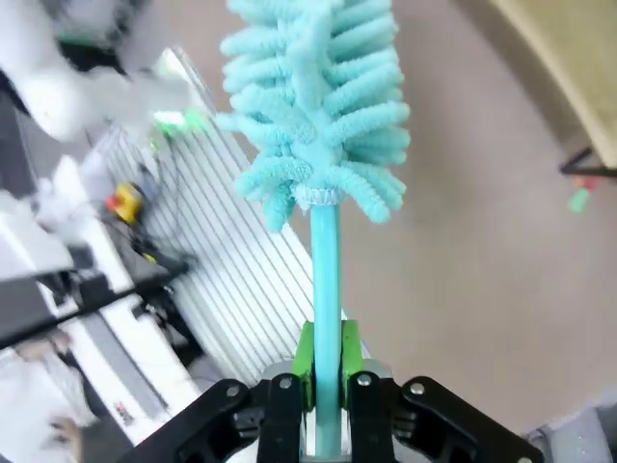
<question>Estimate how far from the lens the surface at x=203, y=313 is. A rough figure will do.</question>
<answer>Roughly 86 cm.</answer>
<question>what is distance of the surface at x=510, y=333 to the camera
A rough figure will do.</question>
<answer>Roughly 45 cm.</answer>
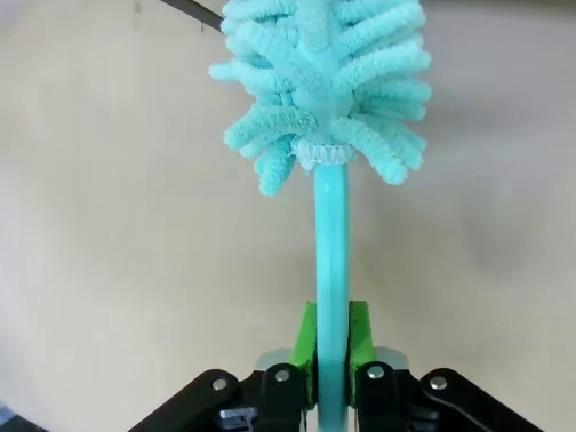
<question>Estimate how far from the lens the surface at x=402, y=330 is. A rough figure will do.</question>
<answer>Roughly 25 cm.</answer>
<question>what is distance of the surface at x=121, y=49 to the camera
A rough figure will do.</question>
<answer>Roughly 27 cm.</answer>
